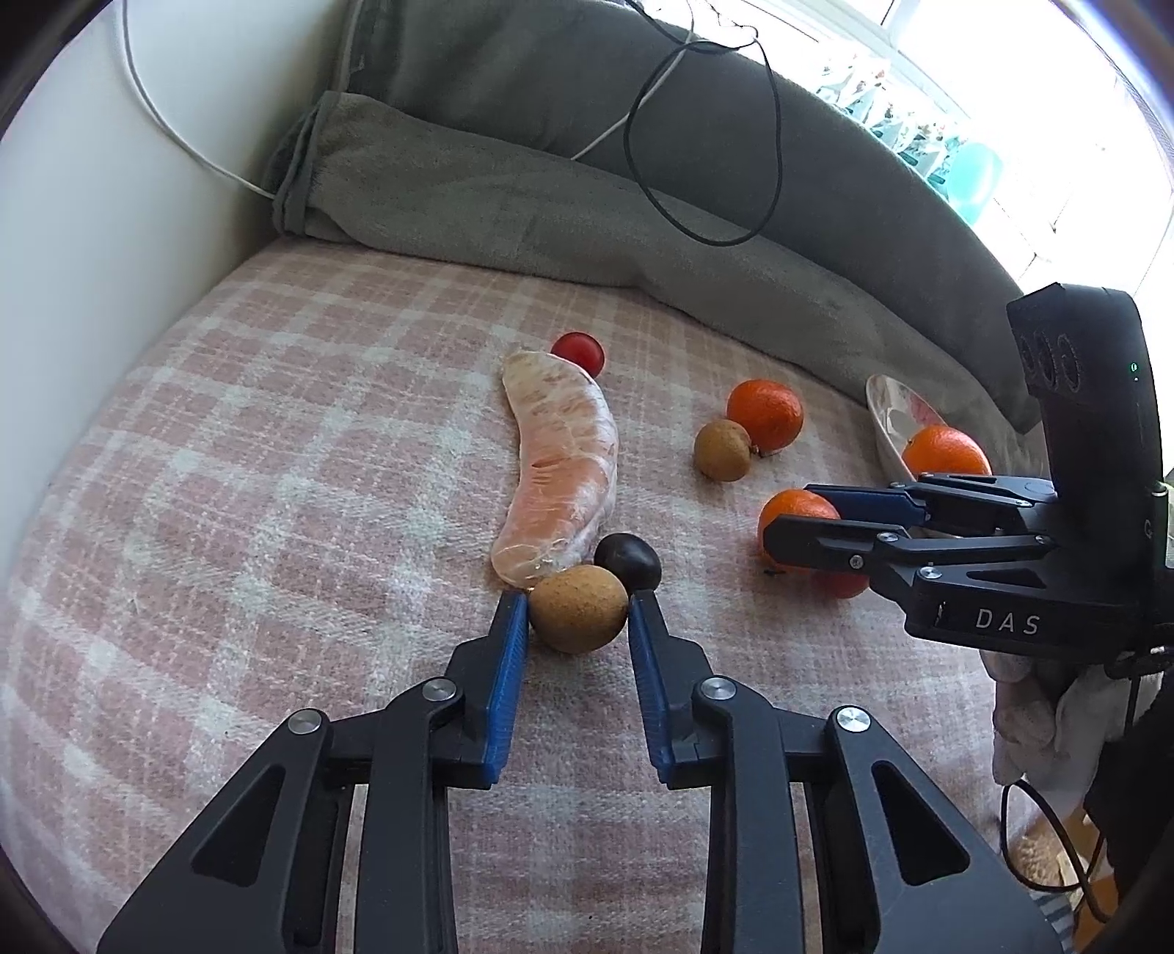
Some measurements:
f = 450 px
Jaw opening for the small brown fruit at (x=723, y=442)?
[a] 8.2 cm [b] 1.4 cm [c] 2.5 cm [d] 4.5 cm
c
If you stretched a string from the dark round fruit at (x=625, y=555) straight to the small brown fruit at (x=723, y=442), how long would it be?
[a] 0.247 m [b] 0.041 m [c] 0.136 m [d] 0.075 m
d
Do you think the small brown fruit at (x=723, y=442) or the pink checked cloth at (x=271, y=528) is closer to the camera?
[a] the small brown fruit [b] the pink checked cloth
b
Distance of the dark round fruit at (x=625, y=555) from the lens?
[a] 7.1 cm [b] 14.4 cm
b
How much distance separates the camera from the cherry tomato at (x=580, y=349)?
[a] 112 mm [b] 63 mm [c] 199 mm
c
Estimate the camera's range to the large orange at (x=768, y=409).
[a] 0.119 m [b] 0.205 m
b
